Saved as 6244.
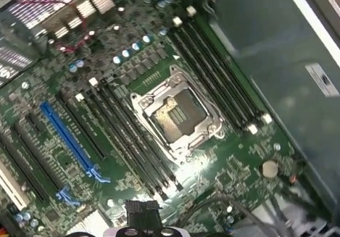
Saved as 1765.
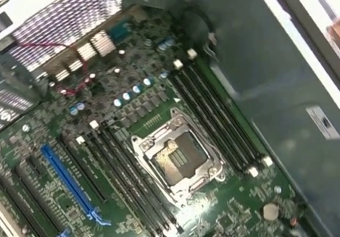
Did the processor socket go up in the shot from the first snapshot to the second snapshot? no
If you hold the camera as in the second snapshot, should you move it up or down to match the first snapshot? down
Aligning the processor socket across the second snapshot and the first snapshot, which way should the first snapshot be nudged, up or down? down
